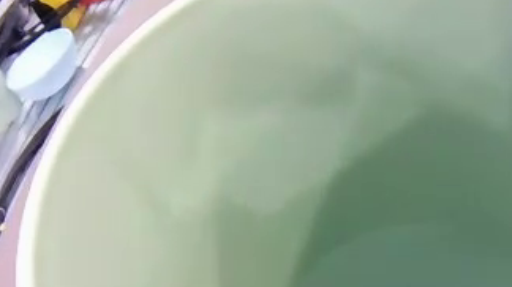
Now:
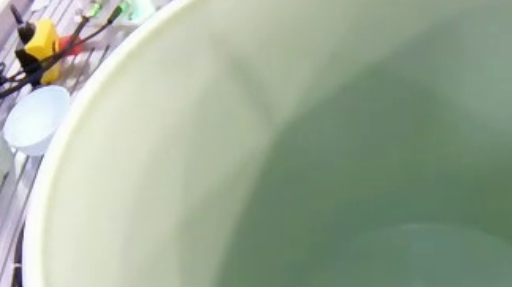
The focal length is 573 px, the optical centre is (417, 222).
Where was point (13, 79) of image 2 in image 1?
[32, 32]
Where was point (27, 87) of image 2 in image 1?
[42, 36]
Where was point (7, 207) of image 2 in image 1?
[7, 152]
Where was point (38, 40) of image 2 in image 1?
out of view
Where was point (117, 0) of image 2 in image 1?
out of view
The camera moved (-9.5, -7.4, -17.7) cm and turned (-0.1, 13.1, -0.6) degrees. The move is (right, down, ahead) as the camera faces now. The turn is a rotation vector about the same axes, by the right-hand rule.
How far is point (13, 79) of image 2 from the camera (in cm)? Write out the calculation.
Match in image 1: (32, 32)
Lens distortion: too large to triangulate
Depth by eye ≈ 73.0 cm
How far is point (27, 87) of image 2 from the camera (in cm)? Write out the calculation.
Match in image 1: (42, 36)
Lens distortion: too large to triangulate
Depth by eye ≈ 76.0 cm
